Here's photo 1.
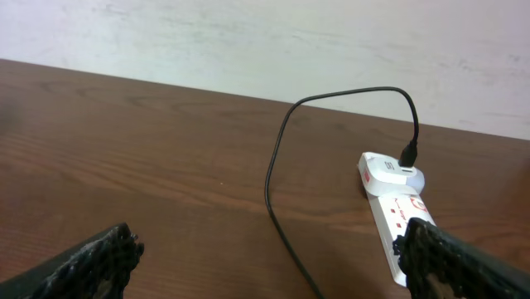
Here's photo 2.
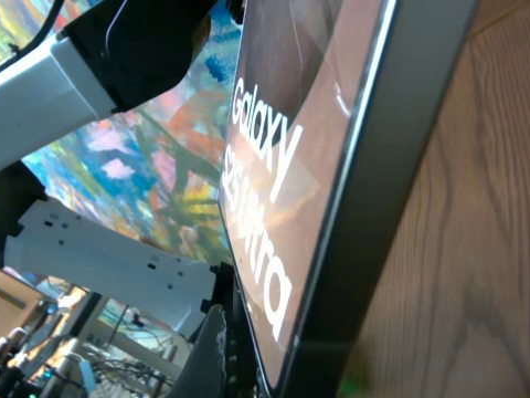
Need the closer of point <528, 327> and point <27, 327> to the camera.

Point <528, 327>

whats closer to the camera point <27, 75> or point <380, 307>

Point <27, 75>

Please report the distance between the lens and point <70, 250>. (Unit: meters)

Roughly 0.311 m

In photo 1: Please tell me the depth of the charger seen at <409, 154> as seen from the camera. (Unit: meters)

Roughly 0.343 m

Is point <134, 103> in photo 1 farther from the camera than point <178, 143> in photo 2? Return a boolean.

False

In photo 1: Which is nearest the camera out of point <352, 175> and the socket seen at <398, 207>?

The socket seen at <398, 207>

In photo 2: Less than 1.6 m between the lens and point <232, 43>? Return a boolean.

True

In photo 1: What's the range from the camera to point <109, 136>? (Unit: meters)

Roughly 0.433 m

